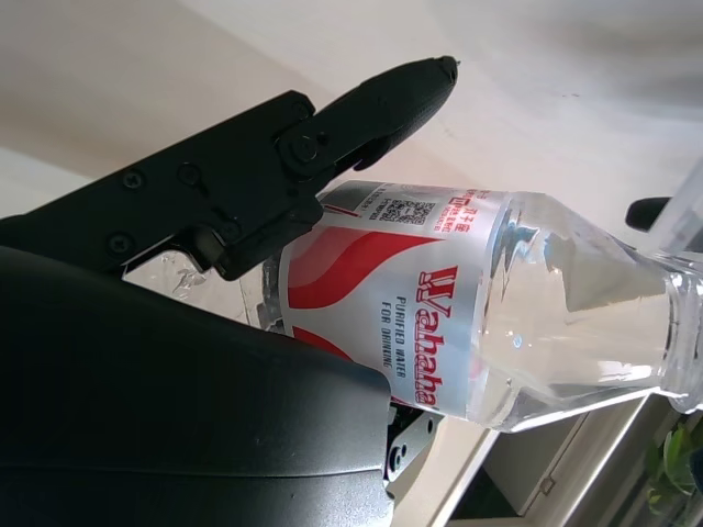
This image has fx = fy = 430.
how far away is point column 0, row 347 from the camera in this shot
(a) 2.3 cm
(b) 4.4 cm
b
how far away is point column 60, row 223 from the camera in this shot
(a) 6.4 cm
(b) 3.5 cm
a
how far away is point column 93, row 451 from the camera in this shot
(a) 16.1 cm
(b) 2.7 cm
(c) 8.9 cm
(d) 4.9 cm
d
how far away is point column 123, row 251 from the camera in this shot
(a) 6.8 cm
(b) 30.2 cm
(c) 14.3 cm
a
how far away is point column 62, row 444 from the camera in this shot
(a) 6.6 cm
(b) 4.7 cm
b
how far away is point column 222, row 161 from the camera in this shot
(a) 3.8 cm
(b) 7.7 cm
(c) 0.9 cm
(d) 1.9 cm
b
